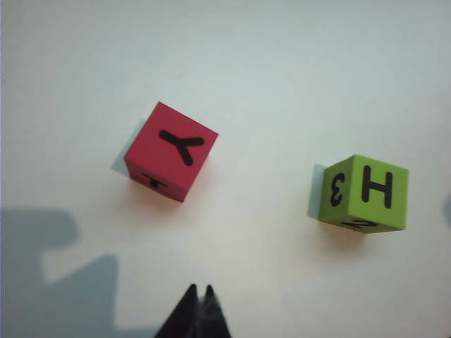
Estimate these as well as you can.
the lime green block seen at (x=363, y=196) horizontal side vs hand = right
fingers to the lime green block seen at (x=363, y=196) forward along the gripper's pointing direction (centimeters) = 14.6
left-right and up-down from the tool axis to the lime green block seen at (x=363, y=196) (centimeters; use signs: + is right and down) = 11.2, 6.1
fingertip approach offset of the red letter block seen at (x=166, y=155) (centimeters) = 13.6
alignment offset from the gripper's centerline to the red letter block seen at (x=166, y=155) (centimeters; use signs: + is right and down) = -3.8, 2.0
